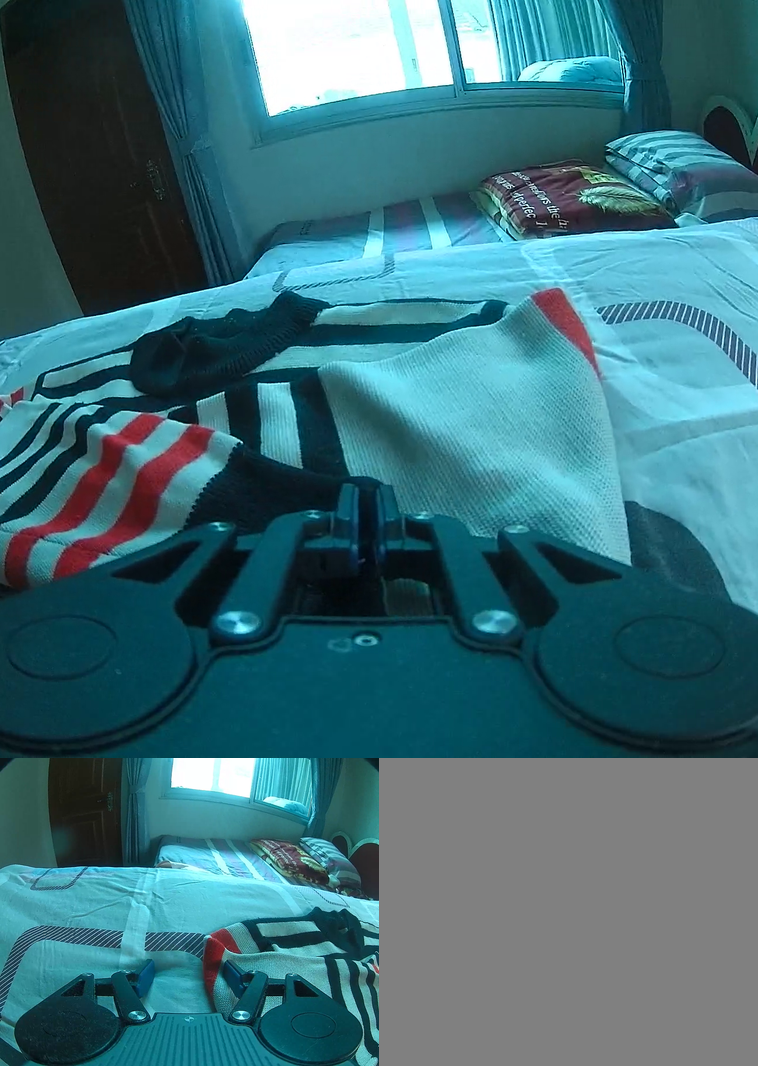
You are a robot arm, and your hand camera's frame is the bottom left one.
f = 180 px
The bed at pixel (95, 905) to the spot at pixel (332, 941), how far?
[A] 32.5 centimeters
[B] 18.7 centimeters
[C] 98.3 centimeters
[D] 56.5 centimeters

[A]

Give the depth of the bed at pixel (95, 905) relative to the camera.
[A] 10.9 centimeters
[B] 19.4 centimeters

[B]

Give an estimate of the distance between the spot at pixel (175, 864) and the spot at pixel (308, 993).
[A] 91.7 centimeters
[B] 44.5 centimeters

[A]

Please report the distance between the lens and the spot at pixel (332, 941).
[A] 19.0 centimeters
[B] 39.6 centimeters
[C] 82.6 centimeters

[A]

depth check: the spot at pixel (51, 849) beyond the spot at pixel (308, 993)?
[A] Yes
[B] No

[A]

